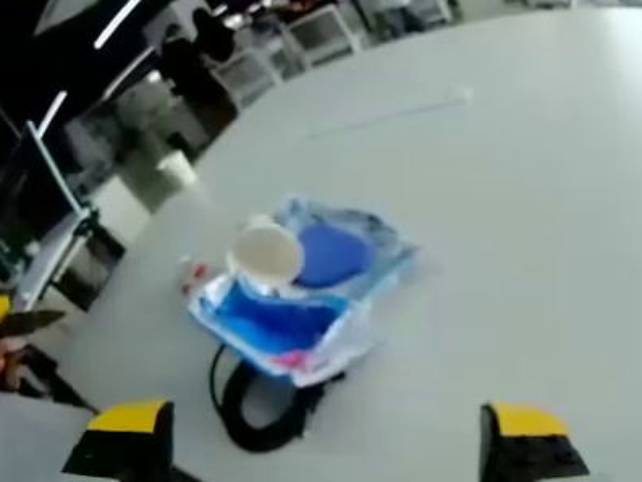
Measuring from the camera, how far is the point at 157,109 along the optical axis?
3980mm

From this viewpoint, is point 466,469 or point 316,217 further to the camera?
point 316,217

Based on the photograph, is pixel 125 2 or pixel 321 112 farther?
pixel 125 2

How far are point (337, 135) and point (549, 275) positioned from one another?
1.494ft

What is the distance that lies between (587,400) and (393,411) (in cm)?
13.8

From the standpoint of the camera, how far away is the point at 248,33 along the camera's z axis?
3.18m

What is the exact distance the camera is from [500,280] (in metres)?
0.25

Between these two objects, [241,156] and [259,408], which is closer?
[259,408]

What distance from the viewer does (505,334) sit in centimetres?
21.8

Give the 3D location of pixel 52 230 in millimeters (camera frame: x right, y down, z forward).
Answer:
(-660, -35, 655)

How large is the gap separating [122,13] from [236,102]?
2646mm

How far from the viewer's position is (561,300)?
20.9 centimetres

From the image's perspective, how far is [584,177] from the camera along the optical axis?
0.27 metres

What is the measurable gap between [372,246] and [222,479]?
261 mm

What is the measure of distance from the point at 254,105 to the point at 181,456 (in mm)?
1119

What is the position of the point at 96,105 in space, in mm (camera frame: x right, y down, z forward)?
(-3113, -1922, 3761)

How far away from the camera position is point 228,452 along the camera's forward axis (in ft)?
0.82

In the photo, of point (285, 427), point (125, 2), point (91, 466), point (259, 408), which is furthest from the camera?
point (125, 2)

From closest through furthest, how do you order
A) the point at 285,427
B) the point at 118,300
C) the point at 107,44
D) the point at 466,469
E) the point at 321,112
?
1. the point at 466,469
2. the point at 285,427
3. the point at 118,300
4. the point at 321,112
5. the point at 107,44

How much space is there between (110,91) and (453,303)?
509.5 cm

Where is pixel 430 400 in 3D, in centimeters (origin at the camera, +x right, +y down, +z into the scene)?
(7.7, 11.0, 21.2)

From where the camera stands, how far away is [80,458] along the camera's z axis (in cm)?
6.0

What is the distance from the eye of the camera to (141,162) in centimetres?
427.1
